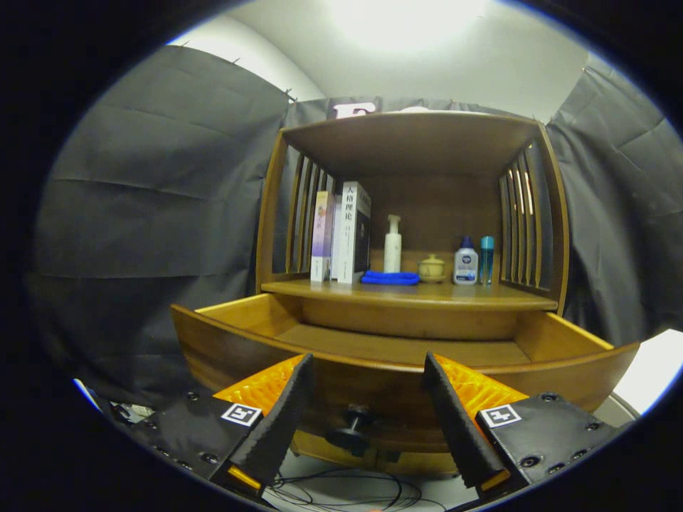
Q1. I need to know: is pixel column 494, row 156 nearer the camera than pixel column 447, row 371 is?
A1. No

Q2. Point to the white pump bottle, then give the depth in cm.
A2. column 393, row 244, 58.1 cm

Q3. In the actual world, pixel column 444, row 168 is how far from pixel column 253, row 371? Report lengths in cm. Number only.
A3. 68.2

Q4. Where in the image do you see the small ceramic jar, and how far from the camera (in cm)?
A4. column 432, row 269, 55.1 cm

Q5. Tell me how far it is between the folded blue cloth at pixel column 390, row 278 and pixel column 472, row 156. Report lengths in cm. Number only.
A5. 41.4

